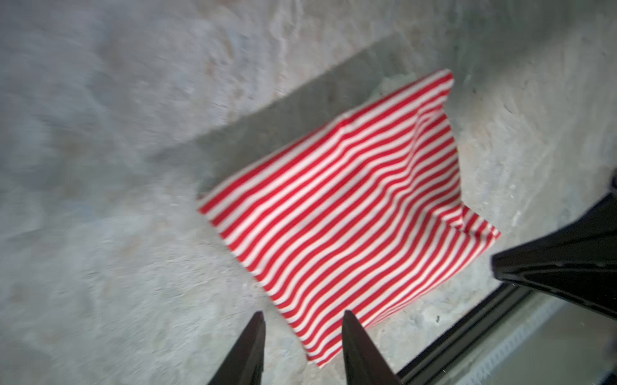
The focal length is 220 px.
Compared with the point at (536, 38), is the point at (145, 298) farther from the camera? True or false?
false

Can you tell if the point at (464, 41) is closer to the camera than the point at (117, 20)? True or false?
false

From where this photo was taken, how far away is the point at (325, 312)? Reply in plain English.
That's 20.4 cm.

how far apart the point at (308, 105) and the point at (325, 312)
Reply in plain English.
I'd say 17.9 cm.

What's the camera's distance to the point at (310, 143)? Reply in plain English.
Maybe 16.5 cm.

